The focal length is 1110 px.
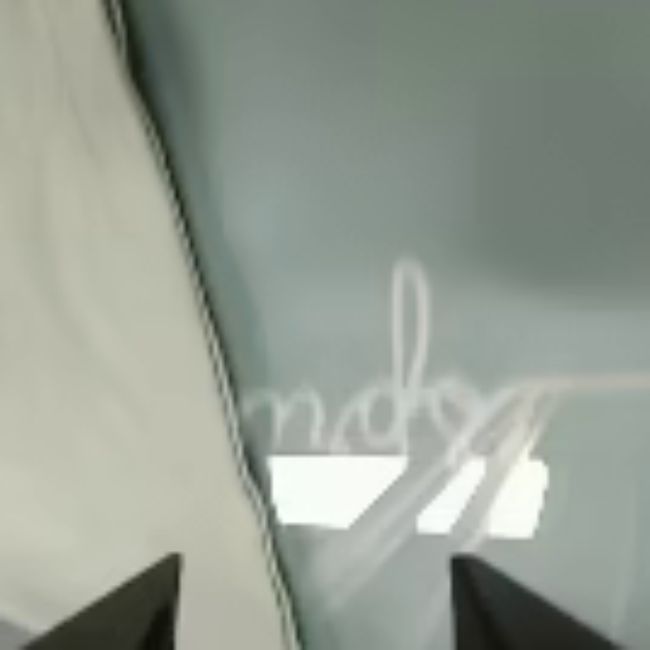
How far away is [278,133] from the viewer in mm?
211

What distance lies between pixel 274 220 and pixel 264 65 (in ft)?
0.103

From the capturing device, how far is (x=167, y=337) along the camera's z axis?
0.258 meters

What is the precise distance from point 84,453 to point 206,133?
0.117 metres

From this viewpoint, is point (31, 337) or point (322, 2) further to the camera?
point (31, 337)

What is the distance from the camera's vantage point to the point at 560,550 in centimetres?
22.2

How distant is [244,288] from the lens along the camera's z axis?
0.775ft

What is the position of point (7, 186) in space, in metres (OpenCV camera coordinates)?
(-0.076, -0.033, 0.265)

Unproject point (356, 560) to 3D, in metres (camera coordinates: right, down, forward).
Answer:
(0.007, 0.055, 0.259)

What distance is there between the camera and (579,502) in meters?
0.213

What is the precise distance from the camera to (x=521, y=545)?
0.747ft

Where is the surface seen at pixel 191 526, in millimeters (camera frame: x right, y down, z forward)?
(-35, 53, 290)

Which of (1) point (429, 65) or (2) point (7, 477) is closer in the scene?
(1) point (429, 65)

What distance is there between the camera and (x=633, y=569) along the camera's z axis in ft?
0.703

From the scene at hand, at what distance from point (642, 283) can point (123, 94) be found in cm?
11.2

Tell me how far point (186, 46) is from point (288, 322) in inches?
2.33

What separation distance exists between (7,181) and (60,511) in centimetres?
10.4

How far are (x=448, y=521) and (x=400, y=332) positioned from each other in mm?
46

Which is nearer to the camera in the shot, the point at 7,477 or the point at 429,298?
the point at 429,298

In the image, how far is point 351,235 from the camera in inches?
8.39

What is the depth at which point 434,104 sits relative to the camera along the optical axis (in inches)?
7.49
